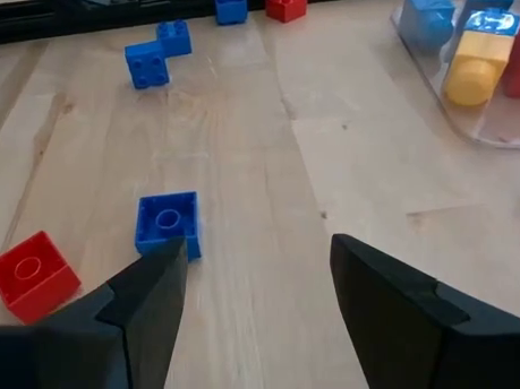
In image terms, which way, right or left, should the gripper shift to go from the small yellow block seen at 479,61 over to the red block seen at 36,282? Format: JSON
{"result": "left"}
Would sliding the small blue block seen at 230,0 leftward in the image start closing the horizontal gap to the small yellow block seen at 479,61? Format: JSON
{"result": "no"}
Filling the blank in 'the small blue block seen at 230,0 is to the ___ of the red block seen at 36,282', which word makes it false, left or right? Format: JSON
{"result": "left"}
